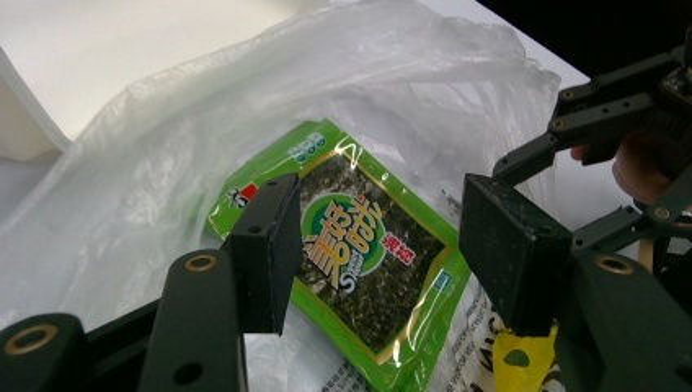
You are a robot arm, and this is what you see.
**Question:** What's the distance to the surface at (457, 131) from the camera position? Round it.
**Answer:** Relative to the camera, the surface at (457, 131) sits at a depth of 12 inches.

**Question:** What's the distance to the surface at (480, 95) from the camera position? Round it.
**Answer:** Relative to the camera, the surface at (480, 95) sits at a depth of 13 inches.

**Question:** What's the distance to the surface at (635, 75) from the camera position? Round it.
**Answer:** Relative to the camera, the surface at (635, 75) sits at a depth of 8 inches.

**Question:** What's the distance to the surface at (250, 172) from the camera position? Round it.
**Answer:** Relative to the camera, the surface at (250, 172) sits at a depth of 8 inches.

**Question:** What's the distance to the surface at (327, 209) from the camera position? Round it.
**Answer:** Relative to the camera, the surface at (327, 209) sits at a depth of 8 inches.

**Question:** What's the distance to the surface at (137, 219) from the camera position? Round it.
**Answer:** Relative to the camera, the surface at (137, 219) sits at a depth of 7 inches.

**Question:** How far is the surface at (496, 201) from where the picture was taken? Round it.
**Answer:** The distance from the camera to the surface at (496, 201) is 3 inches.

